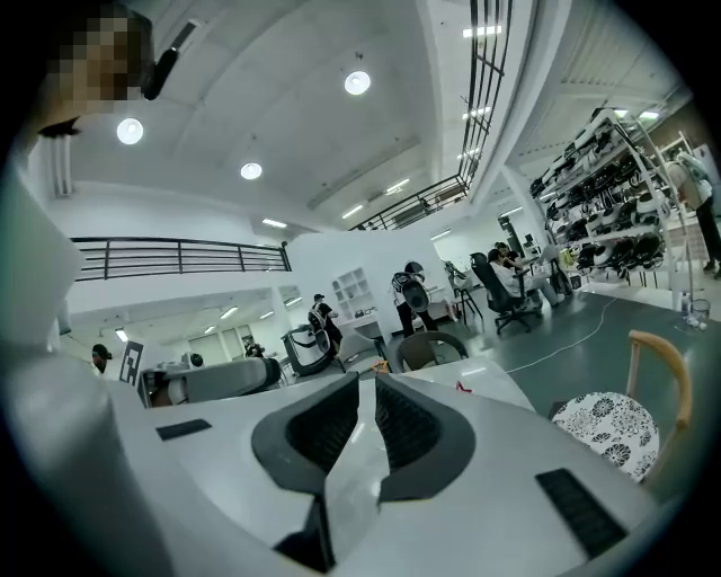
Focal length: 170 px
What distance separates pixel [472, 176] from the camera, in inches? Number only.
153.2
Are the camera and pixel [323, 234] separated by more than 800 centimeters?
No.
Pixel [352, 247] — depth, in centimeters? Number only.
418.7
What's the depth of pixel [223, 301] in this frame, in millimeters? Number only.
3597
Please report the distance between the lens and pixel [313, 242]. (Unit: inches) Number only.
181.2
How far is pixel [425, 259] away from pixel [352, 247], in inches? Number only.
70.9
